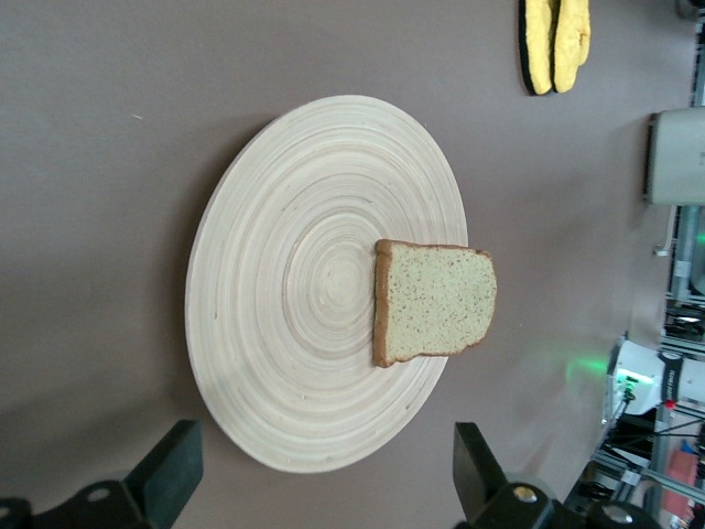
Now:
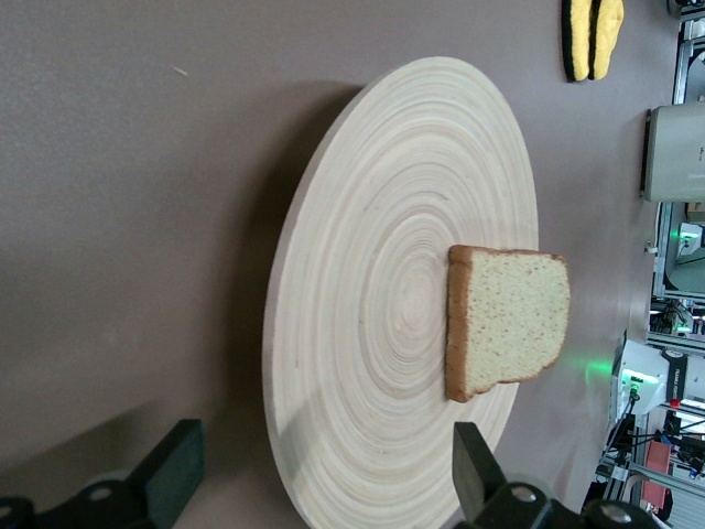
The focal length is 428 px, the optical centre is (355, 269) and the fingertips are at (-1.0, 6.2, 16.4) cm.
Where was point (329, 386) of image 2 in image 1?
[250, 340]
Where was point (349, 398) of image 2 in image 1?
[271, 351]
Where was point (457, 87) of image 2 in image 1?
[366, 115]
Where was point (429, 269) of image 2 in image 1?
[354, 258]
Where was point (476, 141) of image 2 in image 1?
[395, 156]
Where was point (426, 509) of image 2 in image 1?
[343, 447]
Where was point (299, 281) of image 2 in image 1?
[215, 259]
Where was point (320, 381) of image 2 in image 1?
[240, 334]
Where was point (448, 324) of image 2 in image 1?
[375, 304]
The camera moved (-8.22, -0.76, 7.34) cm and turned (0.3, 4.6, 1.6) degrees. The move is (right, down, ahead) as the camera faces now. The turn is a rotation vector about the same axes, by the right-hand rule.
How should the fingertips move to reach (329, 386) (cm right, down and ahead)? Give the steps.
Match in image 1: (250, 340)
Lens distortion: small
Without the rotation = (250, 340) rotated by (-0.3, -4.6, -1.6) degrees = (215, 347)
Parallax in x = 215 − 329 = -114 px
Pixels from centre = 215 − 355 = -140 px
Depth = (focal length × move right − pixels from centre × move ahead) ÷ parallax = (428 × (-8.22) − (-140) × 7.34) ÷ (-114) = (-3518.16 − (-1027.6)) ÷ (-114) = -2490.56 ÷ (-114) = 21.8 cm
Right of the camera = (x − centre x) × depth ÷ focal length = (329 − 355) × 21.8 ÷ 428 = -1.3 cm
Down from the camera = (y − centre y) × depth ÷ focal length = (386 − 269) × 21.8 ÷ 428 = 6.0 cm
Offset = (right, down, depth) − fingertips = (-1.3, 6.0, 21.8) − (-1.0, 6.2, 16.4) = (-0.3, -0.2, 5.4) cm
Between the fingers? no
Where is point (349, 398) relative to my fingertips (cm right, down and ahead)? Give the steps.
Match in image 1: (271, 351)
Lens distortion: small
Without the rotation = (271, 351) rotated by (-0.3, -4.6, -1.6) degrees = (237, 358)
Parallax in x = 237 − 349 = -112 px
Pixels from centre = 237 − 355 = -118 px
Depth = (focal length × move right − pixels from centre × move ahead) ÷ parallax = (428 × (-8.22) − (-118) × 7.34) ÷ (-112) = (-3518.16 − (-866.12)) ÷ (-112) = -2652.04 ÷ (-112) = 23.7 cm
Right of the camera = (x − centre x) × depth ÷ focal length = (349 − 355) × 23.7 ÷ 428 = -0.3 cm
Down from the camera = (y − centre y) × depth ÷ focal length = (398 − 269) × 23.7 ÷ 428 = 7.1 cm
Offset = (right, down, depth) − fingertips = (-0.3, 7.1, 23.7) − (-1.0, 6.2, 16.4) = (0.7, 0.9, 7.3) cm
Between the fingers? no
